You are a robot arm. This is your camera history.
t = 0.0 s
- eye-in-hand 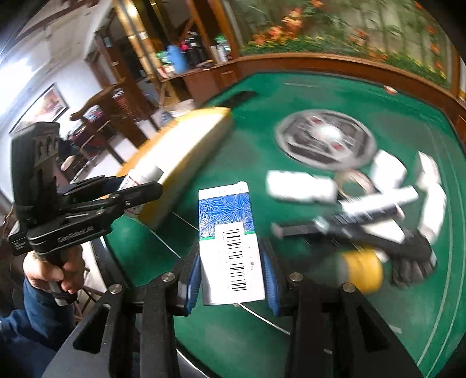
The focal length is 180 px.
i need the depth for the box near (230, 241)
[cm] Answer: 10.3 centimeters
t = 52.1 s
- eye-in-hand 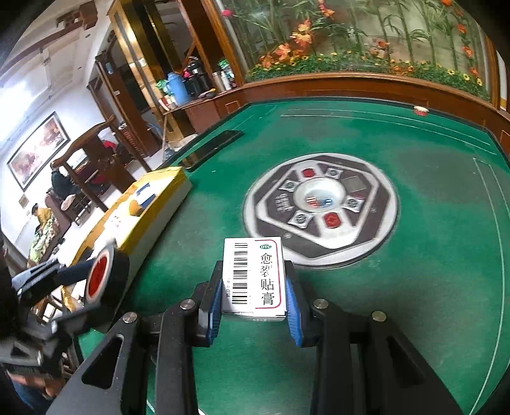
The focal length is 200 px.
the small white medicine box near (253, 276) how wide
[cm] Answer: 3.5 centimeters
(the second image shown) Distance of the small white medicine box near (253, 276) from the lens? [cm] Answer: 10.3 centimeters
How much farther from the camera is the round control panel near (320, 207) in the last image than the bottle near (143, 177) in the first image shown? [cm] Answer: 5.2 centimeters
